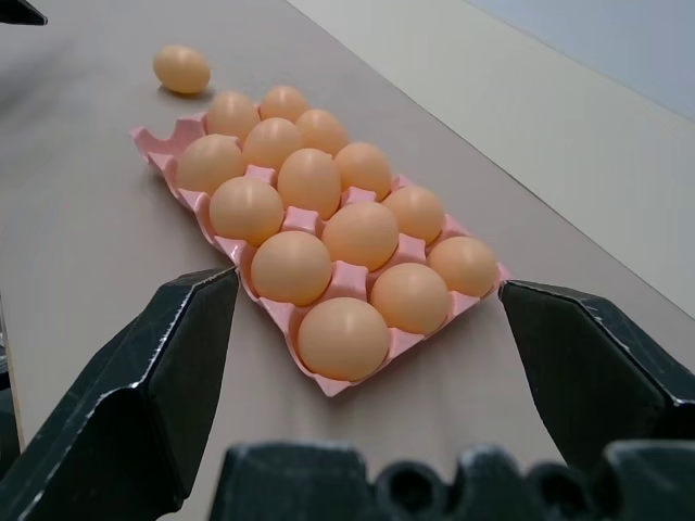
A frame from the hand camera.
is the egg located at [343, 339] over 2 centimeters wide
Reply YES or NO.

YES

